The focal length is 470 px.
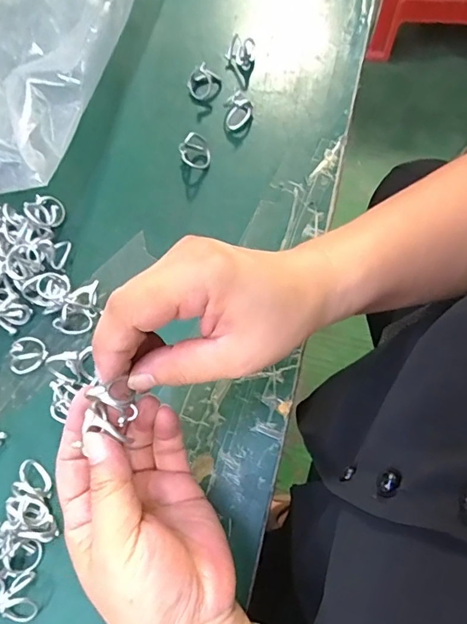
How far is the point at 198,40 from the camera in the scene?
0.46 meters

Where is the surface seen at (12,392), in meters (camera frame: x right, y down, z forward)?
(-0.163, 0.060, 0.342)

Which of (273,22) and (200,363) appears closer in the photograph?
(200,363)

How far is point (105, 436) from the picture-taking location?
0.22 m

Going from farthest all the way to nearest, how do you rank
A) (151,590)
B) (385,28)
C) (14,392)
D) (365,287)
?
1. (385,28)
2. (14,392)
3. (365,287)
4. (151,590)

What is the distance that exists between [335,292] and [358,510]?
4.11 inches

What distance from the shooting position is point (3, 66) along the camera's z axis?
0.45 meters

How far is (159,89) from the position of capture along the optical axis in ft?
1.45

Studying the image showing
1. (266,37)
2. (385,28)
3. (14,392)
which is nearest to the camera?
(14,392)

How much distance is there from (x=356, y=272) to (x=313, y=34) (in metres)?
0.29

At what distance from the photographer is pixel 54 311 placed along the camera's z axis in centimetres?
35.4

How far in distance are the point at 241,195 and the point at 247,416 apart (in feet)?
0.59

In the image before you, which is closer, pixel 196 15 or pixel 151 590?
pixel 151 590

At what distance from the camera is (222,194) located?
0.39m

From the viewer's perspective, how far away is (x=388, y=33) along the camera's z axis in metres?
1.36

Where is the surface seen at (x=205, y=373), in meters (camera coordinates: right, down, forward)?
(-0.013, 0.029, 0.219)

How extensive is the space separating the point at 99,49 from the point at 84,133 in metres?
0.07

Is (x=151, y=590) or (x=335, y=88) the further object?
(x=335, y=88)

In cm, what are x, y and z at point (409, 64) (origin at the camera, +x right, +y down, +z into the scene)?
(49.1, -68.1, 137.5)

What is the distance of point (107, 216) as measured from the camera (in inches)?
15.71

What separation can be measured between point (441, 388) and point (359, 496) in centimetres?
6.2

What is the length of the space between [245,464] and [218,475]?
0.063 ft

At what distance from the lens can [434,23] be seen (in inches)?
52.09
